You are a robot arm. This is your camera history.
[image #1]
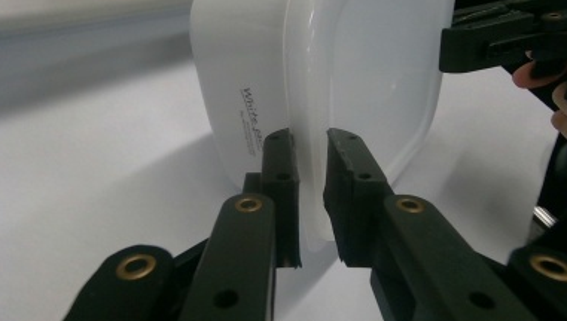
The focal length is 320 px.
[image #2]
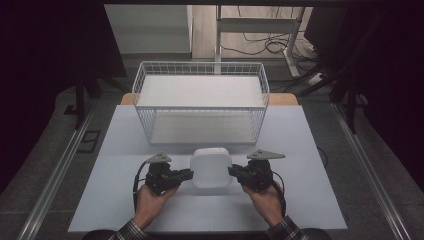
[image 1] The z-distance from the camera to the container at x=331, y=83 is 10.4 cm.
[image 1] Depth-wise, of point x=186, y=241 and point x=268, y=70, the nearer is point x=268, y=70.
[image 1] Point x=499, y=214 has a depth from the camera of 26.7 cm.
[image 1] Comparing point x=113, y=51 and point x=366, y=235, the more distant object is point x=113, y=51.
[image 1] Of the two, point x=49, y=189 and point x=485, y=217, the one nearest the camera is point x=49, y=189.
